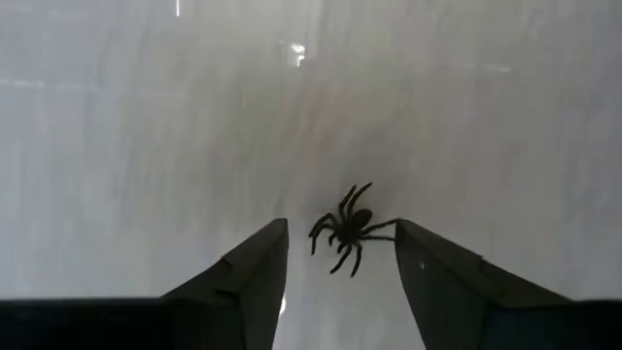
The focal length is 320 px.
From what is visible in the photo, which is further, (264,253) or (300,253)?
(300,253)

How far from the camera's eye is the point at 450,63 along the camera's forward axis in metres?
0.11

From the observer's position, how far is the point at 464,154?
0.12 m

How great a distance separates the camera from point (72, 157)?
9.8 centimetres

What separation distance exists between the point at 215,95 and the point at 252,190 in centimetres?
3.4

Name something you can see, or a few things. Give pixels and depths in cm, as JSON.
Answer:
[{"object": "black spider decoration", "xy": [352, 228], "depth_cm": 12.0}]

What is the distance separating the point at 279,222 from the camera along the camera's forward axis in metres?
0.10

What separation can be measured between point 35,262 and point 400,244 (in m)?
0.12

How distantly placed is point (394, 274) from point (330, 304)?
0.03m

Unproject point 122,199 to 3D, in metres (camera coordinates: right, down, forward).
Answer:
(-0.063, 0.007, 0.103)

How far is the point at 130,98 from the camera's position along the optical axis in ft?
0.32

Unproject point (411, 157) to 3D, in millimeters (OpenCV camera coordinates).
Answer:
(37, -8, 118)

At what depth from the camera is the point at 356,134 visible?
0.368 ft

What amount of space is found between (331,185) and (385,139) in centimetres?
2.6

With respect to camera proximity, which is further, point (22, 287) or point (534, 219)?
point (534, 219)

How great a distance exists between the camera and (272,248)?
0.266 ft

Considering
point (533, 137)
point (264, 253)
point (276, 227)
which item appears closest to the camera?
point (264, 253)

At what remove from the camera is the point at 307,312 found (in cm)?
12.5
